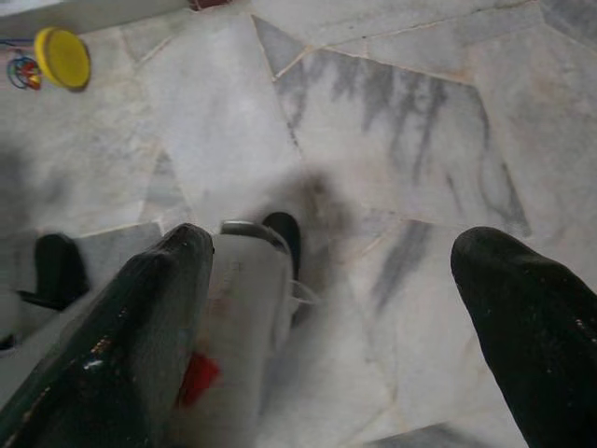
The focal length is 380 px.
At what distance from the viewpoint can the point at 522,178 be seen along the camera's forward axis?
0.632m

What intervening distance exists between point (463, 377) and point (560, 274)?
671mm

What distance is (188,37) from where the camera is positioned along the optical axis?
2.046 feet

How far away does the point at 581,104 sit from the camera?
625 mm

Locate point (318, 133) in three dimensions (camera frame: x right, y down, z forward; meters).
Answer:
(0.034, -0.140, 0.631)

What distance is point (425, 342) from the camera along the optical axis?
25.18 inches

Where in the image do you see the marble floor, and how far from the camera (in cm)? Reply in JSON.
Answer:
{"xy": [391, 113], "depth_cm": 62.9}

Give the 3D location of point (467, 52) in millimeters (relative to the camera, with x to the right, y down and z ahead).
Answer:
(282, -274, 624)

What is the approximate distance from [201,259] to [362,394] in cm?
63.5

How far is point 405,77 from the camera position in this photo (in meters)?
0.626

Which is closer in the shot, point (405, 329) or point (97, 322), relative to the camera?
point (97, 322)

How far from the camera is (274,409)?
641 millimetres

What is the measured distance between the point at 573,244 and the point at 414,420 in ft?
1.331

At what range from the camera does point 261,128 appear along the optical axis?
630mm

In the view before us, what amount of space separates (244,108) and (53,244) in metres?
0.388

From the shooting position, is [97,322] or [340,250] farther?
[340,250]

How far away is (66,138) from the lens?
0.632 m
